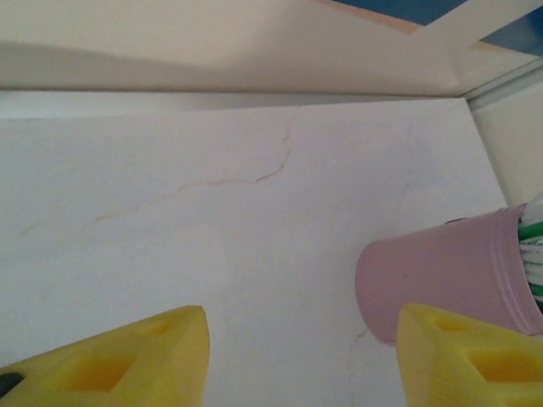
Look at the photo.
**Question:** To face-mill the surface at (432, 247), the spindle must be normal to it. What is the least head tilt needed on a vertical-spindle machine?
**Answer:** 90°

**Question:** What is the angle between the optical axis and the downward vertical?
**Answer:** 42°

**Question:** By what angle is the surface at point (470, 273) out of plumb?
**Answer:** 1°

